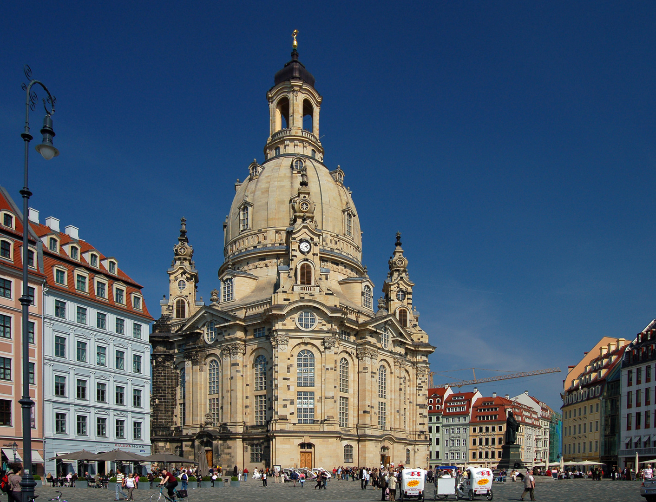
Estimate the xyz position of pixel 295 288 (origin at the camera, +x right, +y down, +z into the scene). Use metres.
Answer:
(-3.70, 4.27, 76.19)

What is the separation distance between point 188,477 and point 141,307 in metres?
15.8

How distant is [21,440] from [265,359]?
33.9 metres

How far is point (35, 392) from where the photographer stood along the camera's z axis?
47.9 m

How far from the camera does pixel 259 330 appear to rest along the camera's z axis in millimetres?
77938

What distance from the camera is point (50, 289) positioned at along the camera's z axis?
165ft

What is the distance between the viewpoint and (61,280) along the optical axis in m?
52.1

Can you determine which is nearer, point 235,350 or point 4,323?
point 4,323

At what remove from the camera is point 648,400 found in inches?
3022

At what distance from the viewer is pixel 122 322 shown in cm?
5803

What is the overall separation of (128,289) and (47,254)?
953 centimetres

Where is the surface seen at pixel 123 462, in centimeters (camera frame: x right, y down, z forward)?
(-1803, 1864, 5947)

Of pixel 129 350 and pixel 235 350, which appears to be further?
pixel 235 350

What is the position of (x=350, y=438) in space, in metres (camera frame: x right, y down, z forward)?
(2.59, 21.11, 76.00)

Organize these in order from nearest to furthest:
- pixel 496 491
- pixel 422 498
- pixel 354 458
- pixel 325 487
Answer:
pixel 422 498
pixel 496 491
pixel 325 487
pixel 354 458

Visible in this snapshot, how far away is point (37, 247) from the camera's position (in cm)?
5069

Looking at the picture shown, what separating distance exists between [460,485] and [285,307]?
132ft

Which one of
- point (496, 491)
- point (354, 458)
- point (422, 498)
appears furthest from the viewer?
point (354, 458)

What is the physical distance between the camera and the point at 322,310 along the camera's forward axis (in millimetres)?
74938

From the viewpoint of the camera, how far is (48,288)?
50.0m

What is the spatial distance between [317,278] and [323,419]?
15.7 metres

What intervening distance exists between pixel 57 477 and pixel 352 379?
37.6 meters

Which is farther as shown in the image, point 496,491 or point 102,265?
point 102,265
